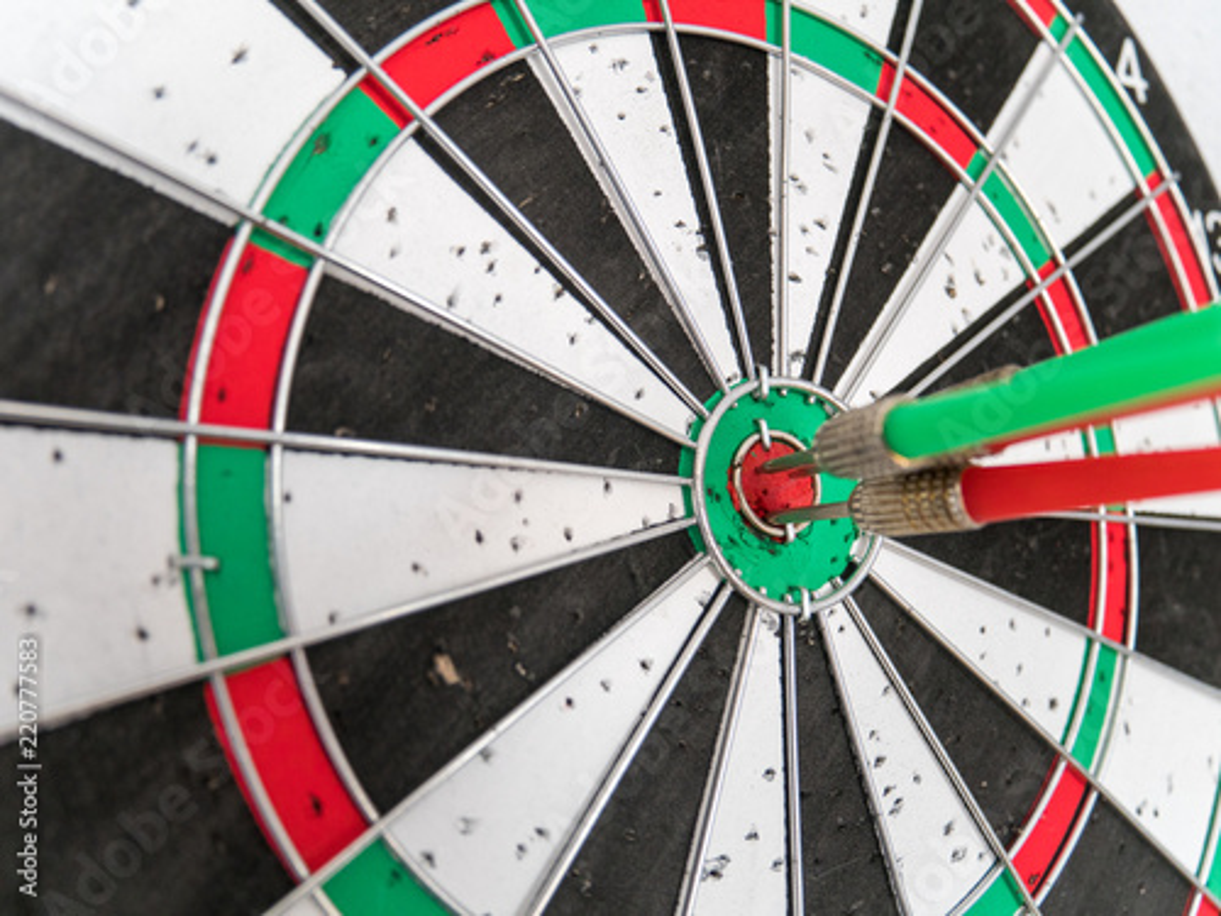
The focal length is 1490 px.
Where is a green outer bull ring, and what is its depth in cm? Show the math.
Location: (809, 536)
Edge pixels: (741, 384), (814, 611)
Apparent span = √((814 - 741)² + (611 - 384)²) = 238 px
Physical span ≈ 3.6 cm
Distance from the camera = focal length · physical span / apparent span = 1490 · 3.6 / 238 = 22.5 cm
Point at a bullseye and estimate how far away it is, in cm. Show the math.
Location: (763, 497)
Edge pixels: (736, 387), (807, 611)
Apparent span = √((807 - 736)² + (611 - 387)²) = 235 px
Physical span ≈ 3.5 cm
Distance from the camera = focal length · physical span / apparent span = 1490 · 3.5 / 235 = 22.2 cm
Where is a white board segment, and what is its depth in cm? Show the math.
Location: (440, 526)
Edge pixels: (289, 541), (680, 501)
Apparent span = √((680 - 289)² + (541 - 501)²) = 393 px
Physical span ≈ 5.2 cm
Distance from the camera = focal length · physical span / apparent span = 1490 · 5.2 / 393 = 19.7 cm
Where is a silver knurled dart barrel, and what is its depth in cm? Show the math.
Location: (912, 504)
Edge pixels: (848, 506), (960, 501)
Apparent span = √((960 - 848)² + (506 - 501)²) = 112 px
Physical span ≈ 1.4 cm
Distance from the camera = focal length · physical span / apparent span = 1490 · 1.4 / 112 = 18.6 cm
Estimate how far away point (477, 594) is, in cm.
20.0
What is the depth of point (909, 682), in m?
0.231
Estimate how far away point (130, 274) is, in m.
0.185
